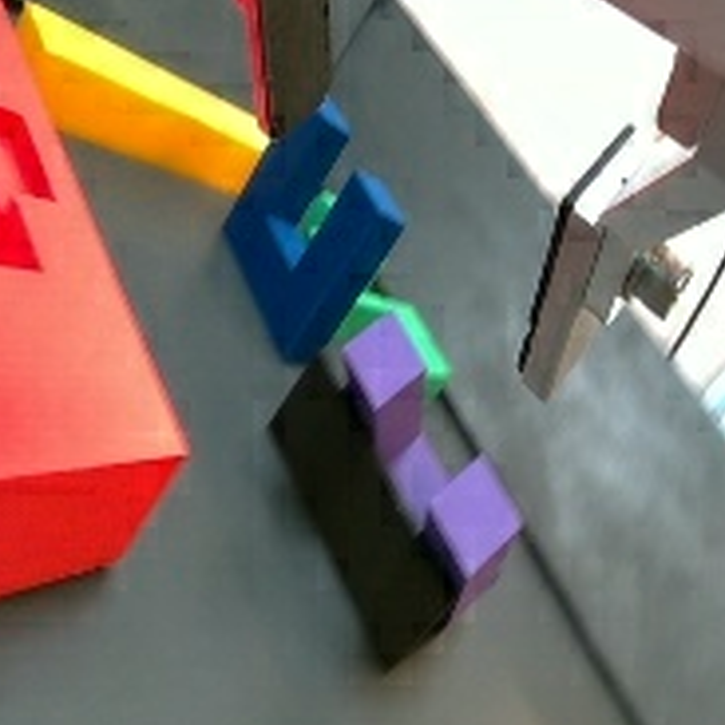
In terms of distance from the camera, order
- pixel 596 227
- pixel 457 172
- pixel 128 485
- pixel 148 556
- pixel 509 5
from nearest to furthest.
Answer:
pixel 596 227 < pixel 128 485 < pixel 148 556 < pixel 457 172 < pixel 509 5

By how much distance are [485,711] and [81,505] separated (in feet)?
0.80

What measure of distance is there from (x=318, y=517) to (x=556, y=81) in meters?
0.53

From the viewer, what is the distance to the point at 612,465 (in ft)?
1.73

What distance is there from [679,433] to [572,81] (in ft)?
1.06

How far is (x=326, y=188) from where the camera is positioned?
0.63 meters

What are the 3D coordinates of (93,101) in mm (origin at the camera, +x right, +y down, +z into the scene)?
(-162, -118, 371)

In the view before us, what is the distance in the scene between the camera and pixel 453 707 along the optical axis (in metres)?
0.33

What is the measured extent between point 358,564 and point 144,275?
16.9 cm

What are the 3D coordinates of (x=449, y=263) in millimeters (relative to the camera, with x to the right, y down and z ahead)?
(85, -72, 600)

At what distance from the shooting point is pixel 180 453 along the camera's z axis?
0.21 m

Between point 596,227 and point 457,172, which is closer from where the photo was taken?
point 596,227

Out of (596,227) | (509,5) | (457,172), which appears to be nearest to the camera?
(596,227)

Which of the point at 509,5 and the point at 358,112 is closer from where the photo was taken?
the point at 358,112

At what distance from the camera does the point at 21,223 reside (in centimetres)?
22.1

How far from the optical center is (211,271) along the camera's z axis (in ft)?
1.33

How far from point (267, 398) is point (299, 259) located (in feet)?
0.27

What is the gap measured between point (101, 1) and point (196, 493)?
1.050 feet

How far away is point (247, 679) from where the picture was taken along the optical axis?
250 millimetres

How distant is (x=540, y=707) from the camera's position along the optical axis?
0.39 metres

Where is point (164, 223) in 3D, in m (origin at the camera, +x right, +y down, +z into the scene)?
(-0.127, -0.067, 0.396)

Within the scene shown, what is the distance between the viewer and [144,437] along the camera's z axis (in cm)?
20.4

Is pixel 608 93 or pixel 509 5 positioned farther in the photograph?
pixel 509 5
